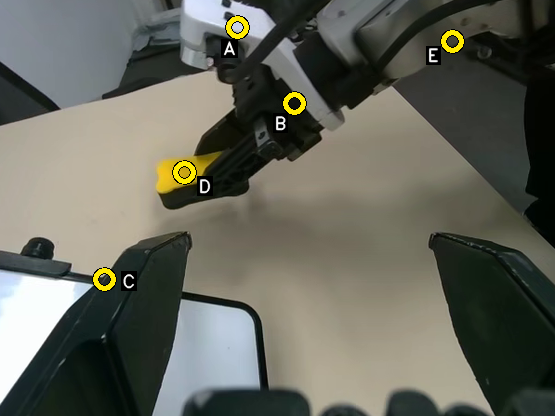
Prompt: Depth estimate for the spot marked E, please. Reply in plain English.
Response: The depth of the spot marked E is 19.2 centimetres.

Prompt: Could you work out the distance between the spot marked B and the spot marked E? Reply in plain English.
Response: The estimated distance from the spot marked E to the spot marked B is 9.0 centimetres.

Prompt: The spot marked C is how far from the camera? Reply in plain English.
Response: The spot marked C has a depth from the camera of 6.8 centimetres.

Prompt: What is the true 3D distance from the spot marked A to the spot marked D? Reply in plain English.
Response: A straight line from the spot marked A to the spot marked D would be 10.3 centimetres long.

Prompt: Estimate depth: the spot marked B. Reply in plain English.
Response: Relative to the camera, the spot marked B sits at a depth of 21.5 centimetres.

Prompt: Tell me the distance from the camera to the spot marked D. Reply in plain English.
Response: From the viewpoint of this photo, the spot marked D is 26.3 centimetres away.

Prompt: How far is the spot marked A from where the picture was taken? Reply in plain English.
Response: Seen from the camera, the spot marked A lies at a depth of 21.2 centimetres.

